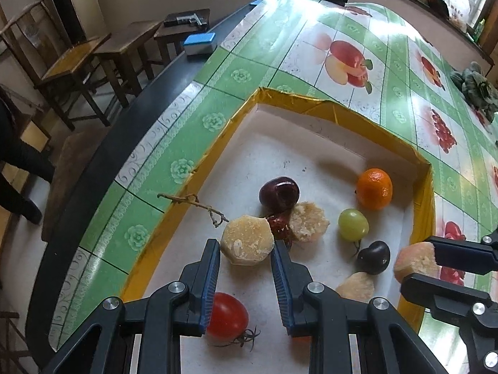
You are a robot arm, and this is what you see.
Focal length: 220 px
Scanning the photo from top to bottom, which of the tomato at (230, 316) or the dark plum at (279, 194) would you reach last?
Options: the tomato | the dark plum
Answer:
the tomato
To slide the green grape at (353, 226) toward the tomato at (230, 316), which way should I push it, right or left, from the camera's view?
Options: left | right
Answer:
left
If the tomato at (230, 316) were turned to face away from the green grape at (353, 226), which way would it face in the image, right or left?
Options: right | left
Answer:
left
